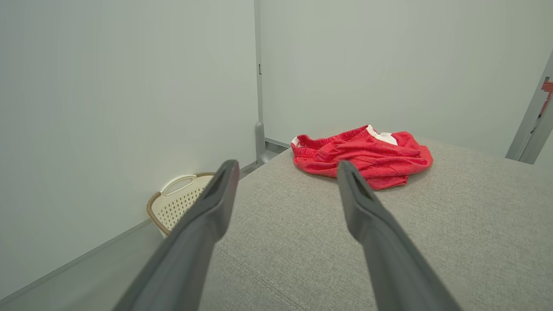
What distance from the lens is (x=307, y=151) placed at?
428 mm

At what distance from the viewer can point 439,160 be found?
42.6 cm

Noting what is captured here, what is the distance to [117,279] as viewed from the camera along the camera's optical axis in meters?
0.646

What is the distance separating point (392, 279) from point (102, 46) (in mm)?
660

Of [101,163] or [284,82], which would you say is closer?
[101,163]

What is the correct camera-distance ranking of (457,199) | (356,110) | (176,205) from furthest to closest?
(356,110), (176,205), (457,199)

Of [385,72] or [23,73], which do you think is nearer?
[23,73]

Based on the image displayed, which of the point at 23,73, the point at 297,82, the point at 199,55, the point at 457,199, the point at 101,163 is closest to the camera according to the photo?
the point at 457,199

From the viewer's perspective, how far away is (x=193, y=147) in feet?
2.537

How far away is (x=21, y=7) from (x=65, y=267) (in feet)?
1.920

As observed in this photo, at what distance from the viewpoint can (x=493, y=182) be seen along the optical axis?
0.358 m

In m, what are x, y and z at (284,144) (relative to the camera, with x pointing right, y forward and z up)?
(0.040, 1.226, 0.061)

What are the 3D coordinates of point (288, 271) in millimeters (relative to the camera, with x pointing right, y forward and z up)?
(13, 264, -129)

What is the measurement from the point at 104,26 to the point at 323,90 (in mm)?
745

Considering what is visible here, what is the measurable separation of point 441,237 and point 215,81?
0.704 metres

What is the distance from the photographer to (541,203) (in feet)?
1.017

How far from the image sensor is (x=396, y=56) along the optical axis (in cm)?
78.3

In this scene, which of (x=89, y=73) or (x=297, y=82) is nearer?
(x=89, y=73)

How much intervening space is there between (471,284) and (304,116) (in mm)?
922

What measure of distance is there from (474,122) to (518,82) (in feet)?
0.487

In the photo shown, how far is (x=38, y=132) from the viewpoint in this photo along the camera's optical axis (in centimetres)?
47.0

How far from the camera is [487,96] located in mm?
678

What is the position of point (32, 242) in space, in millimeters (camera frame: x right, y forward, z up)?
(-550, 516, -196)
